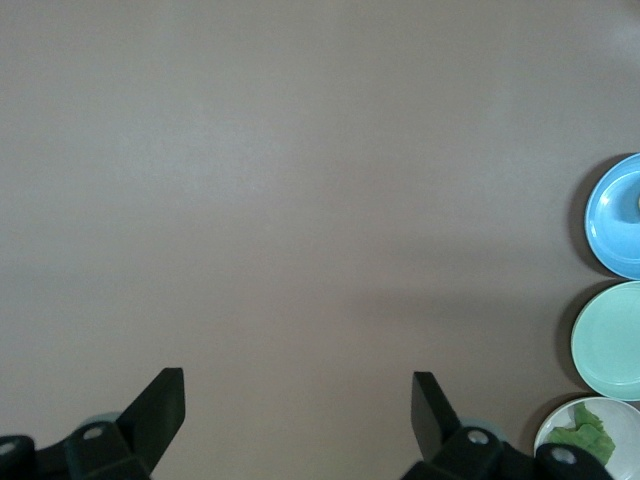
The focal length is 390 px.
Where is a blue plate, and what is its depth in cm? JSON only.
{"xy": [612, 217], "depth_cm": 59.5}
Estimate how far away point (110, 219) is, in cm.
61.4
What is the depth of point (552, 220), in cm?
60.9
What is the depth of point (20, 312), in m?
0.634
